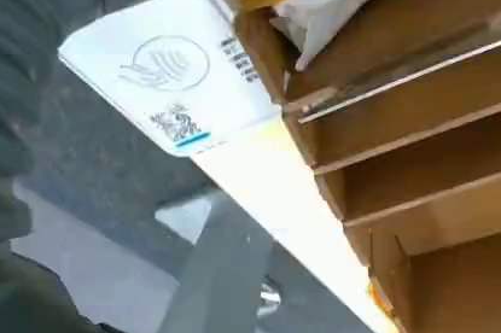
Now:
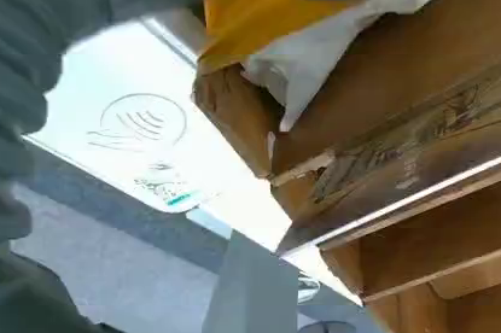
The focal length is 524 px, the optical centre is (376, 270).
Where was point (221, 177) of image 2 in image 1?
[227, 126]
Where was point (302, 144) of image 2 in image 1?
[311, 82]
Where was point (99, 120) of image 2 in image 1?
[133, 55]
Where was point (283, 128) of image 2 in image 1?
[297, 67]
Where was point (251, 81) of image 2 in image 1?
[276, 27]
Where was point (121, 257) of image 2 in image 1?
[82, 252]
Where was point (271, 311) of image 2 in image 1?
[230, 318]
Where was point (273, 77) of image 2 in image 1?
[294, 25]
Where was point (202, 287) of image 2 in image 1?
[161, 292]
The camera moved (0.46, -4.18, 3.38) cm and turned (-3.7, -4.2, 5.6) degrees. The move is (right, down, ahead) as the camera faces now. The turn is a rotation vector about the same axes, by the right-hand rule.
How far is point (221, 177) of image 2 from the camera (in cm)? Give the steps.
Match in image 1: (227, 126)
Lens distortion: small
Corrected for the turn = (227, 126) rotated by (3.7, 4.2, -5.6) degrees = (250, 106)
Disparity in y = 106 - 177 = -71 px
Pixels from centre = 106 - 270 = -164 px
Depth = (focal length * move down - pixels from centre * move ahead) / disparity = (524 * (-4.18) - (-164) * 3.38) / (-71) = (-2190.32 - (-554.32)) / (-71) = -1636 / (-71) = 23.0 cm
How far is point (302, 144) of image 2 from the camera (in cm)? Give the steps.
Match in image 1: (311, 82)
Lens distortion: small
Corrected for the turn = (311, 82) rotated by (3.7, 4.2, -5.6) degrees = (329, 50)
Disparity in y = 50 - 144 = -94 px
Pixels from centre = 50 - 270 = -220 px
Depth = (focal length * move down - pixels from centre * move ahead) / disparity = (524 * (-4.18) - (-220) * 3.38) / (-94) = (-2190.32 - (-743.6)) / (-94) = -1446.72 / (-94) = 15.4 cm
